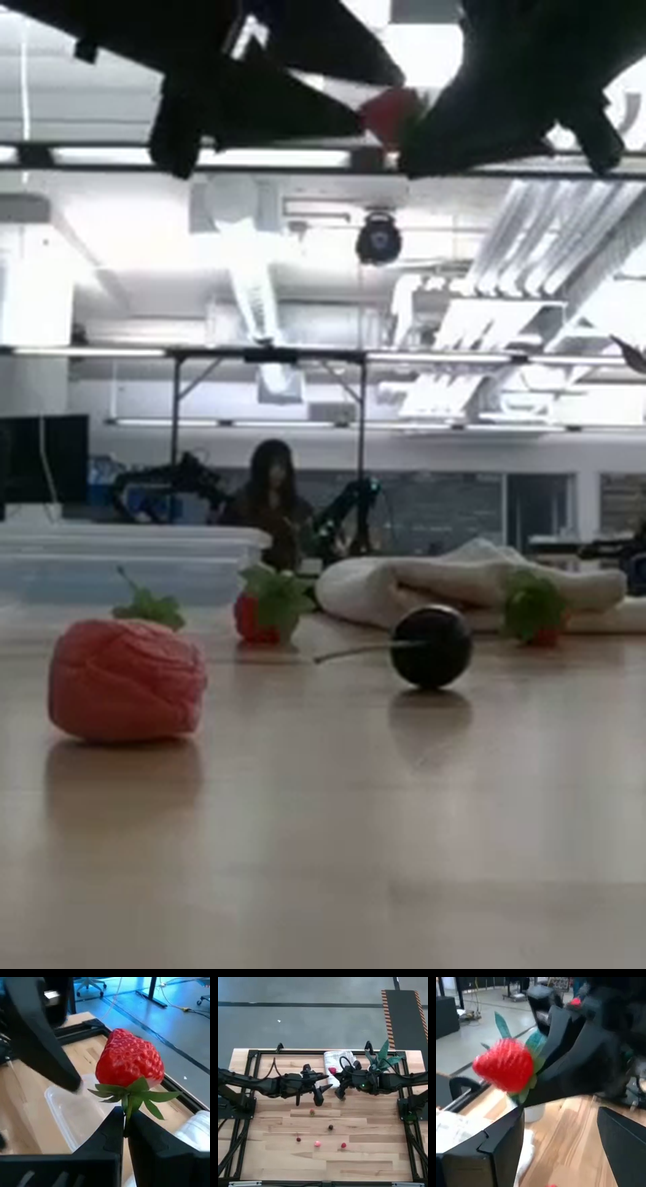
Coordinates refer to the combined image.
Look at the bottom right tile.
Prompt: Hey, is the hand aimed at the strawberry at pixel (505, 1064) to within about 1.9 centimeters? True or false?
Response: False

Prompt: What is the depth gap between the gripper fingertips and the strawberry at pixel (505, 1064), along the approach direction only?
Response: Approximately 0.4 inches.

